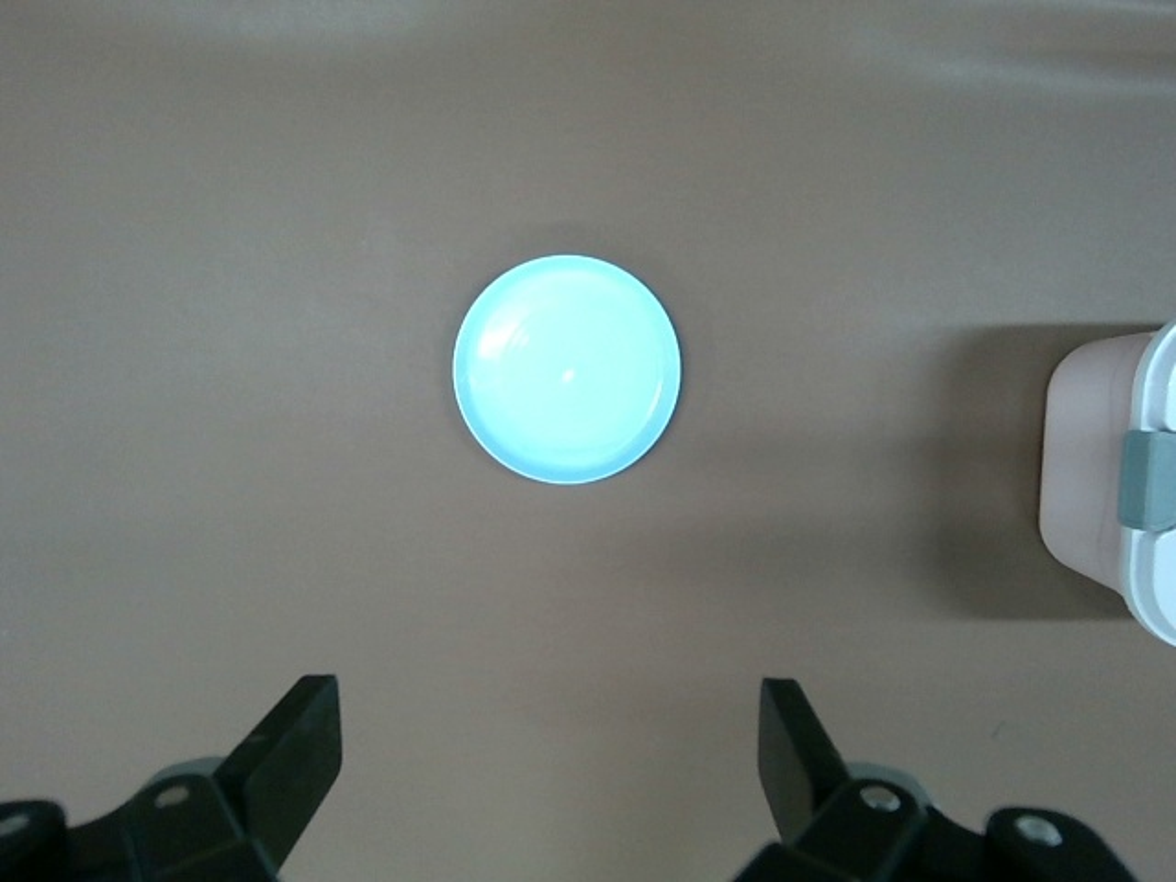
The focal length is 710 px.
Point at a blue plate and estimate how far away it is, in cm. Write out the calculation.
Position in the image: (565, 357)
Opposite edges: (567, 256), (567, 484)
Apparent size = 484 − 256 = 228 px
Actual size ≈ 18.6 cm
Distance from the camera = focal length × actual size ÷ apparent size = 710 × 18.6 ÷ 228 = 57.9 cm
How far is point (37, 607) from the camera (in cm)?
61.6
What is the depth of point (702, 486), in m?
0.610
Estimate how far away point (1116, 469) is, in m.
0.493
